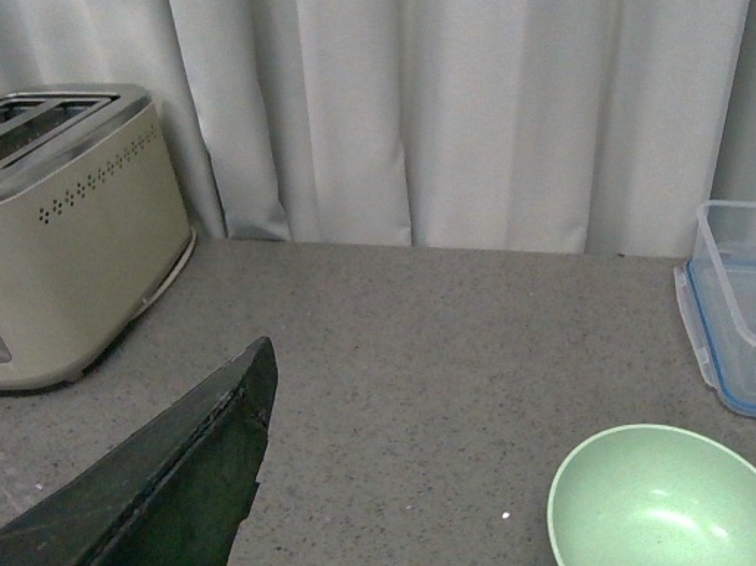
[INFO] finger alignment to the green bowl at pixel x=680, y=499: right by 5.2 inches, then down by 10.4 inches
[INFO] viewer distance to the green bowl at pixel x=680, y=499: 14.4 inches
